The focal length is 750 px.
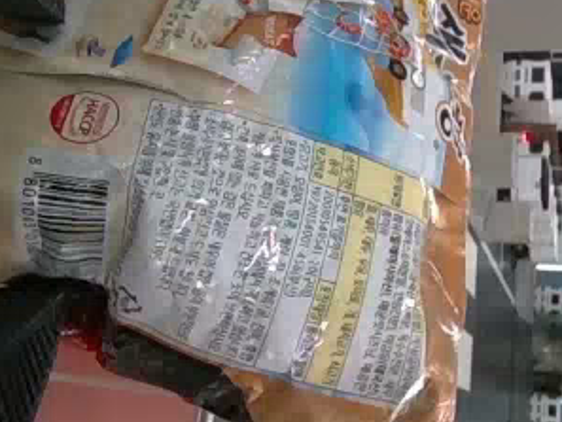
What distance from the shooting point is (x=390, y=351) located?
6.22 inches

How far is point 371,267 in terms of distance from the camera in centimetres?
15.9

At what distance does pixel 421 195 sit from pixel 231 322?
0.05 metres

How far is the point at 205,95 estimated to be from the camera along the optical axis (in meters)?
0.16

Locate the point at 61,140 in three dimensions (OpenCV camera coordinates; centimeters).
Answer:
(-4.4, -1.4, 15.3)

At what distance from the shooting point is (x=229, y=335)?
0.501ft

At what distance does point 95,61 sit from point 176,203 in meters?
0.04

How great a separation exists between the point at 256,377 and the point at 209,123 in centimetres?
5.3

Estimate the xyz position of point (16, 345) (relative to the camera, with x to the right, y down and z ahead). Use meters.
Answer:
(-0.047, 0.024, 0.140)

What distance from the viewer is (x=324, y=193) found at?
0.16 meters

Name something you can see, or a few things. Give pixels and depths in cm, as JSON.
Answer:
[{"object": "tan bag", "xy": [263, 212], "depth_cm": 15.5}]

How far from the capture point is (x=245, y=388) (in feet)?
0.52

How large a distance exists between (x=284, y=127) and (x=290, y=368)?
0.163 ft

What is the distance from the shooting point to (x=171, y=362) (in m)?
0.16

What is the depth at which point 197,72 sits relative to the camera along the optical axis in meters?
0.16
